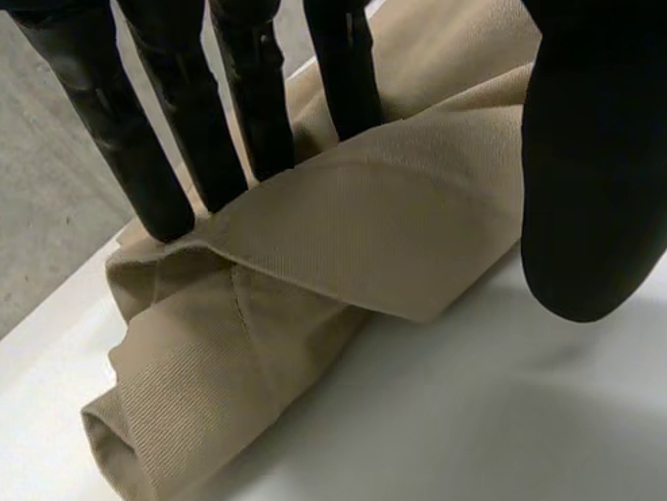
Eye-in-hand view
Depth reading at point [70, 420]? Say it as you would aloud.
Answer: twenty-four centimetres
If I drew a straight line from point [73, 382] to point [24, 120], how long would it be? Say it as you would aloud.
Answer: thirty centimetres
please estimate depth for point [4, 114]
Say it as you would aloud.
Answer: forty-six centimetres
Any idea how far point [4, 114] is from point [70, 420]? Say it as you would aloud.
Answer: thirty-four centimetres
